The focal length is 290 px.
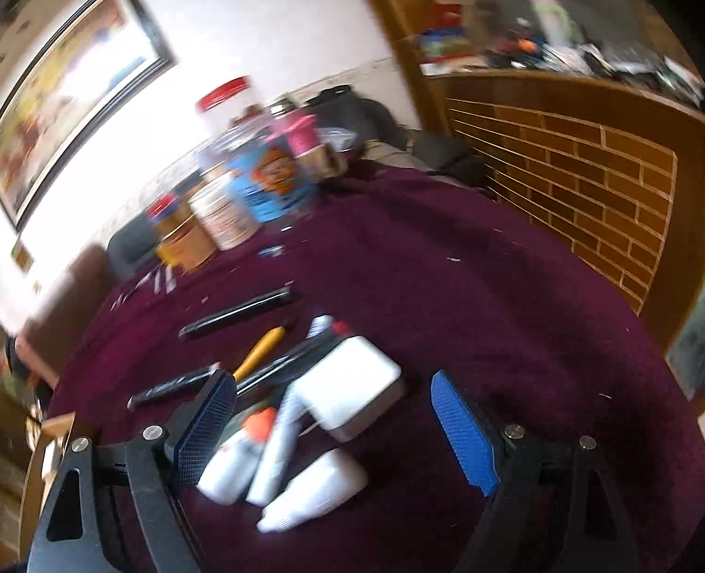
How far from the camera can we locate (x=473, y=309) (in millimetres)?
189

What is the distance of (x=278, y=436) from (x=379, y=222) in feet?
0.77

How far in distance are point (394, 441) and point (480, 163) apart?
1.09 metres

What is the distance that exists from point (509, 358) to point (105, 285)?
2.01 metres

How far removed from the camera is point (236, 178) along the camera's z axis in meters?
0.35

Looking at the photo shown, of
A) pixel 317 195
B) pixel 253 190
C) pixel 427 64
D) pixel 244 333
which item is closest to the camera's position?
pixel 244 333

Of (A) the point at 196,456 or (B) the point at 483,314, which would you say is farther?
(B) the point at 483,314

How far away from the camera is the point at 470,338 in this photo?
0.17 metres

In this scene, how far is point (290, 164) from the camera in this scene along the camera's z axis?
35.7 cm

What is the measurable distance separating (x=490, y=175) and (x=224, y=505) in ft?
3.91

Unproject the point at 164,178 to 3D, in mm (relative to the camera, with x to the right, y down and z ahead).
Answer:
(-1120, -665, 1369)

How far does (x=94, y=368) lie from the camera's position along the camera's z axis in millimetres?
349

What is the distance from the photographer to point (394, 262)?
0.26m

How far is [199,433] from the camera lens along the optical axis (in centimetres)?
7.2

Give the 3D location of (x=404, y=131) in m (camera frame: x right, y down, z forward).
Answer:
(0.268, -0.771, 1.264)

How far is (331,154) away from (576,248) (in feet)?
2.48

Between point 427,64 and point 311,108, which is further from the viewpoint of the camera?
point 311,108

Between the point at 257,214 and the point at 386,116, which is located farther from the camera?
the point at 386,116

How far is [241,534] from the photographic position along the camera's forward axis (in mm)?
117

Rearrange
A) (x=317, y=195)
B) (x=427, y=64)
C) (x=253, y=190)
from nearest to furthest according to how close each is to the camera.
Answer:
(x=253, y=190), (x=317, y=195), (x=427, y=64)

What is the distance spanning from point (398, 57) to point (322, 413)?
1605 mm

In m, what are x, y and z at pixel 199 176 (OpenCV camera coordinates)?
(-0.795, -0.590, 1.279)

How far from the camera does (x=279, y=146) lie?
0.34 m
